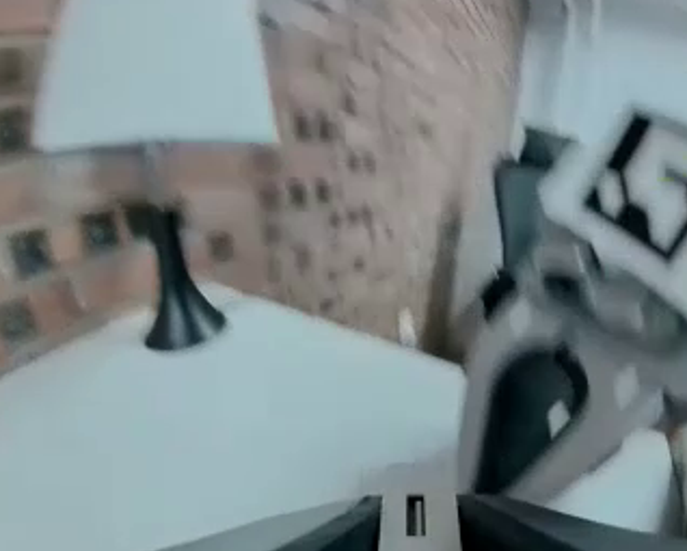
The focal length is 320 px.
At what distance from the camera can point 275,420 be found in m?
0.231

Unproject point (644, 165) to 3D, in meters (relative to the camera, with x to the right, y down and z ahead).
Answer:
(0.112, -0.049, 0.094)

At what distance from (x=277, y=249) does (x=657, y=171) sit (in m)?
0.572

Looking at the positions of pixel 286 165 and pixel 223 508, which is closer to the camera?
pixel 223 508

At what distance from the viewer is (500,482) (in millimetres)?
133

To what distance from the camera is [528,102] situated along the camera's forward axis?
7.085ft

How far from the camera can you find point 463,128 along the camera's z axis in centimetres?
123.2

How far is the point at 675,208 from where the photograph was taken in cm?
8.2

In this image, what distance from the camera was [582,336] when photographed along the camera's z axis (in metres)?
0.118

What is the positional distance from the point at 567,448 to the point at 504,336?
0.064 meters

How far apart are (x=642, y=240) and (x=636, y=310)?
0.028 meters

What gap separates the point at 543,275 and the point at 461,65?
127.4cm

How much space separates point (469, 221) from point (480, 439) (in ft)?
5.252

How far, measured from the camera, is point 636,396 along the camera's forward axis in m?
0.089

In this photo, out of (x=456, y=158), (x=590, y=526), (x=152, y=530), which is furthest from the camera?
(x=456, y=158)

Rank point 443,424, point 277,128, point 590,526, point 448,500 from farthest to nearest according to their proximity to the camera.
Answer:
1. point 277,128
2. point 443,424
3. point 448,500
4. point 590,526

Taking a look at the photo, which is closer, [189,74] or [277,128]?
[189,74]

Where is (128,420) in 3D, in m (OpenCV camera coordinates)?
(-0.174, 0.104, 0.224)

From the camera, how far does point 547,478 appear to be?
10.2 cm

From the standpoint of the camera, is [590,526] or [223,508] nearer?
[590,526]

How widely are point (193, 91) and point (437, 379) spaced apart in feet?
1.056

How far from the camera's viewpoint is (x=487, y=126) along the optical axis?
1468 millimetres

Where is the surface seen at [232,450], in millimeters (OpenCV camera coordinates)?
(-81, 116, 203)
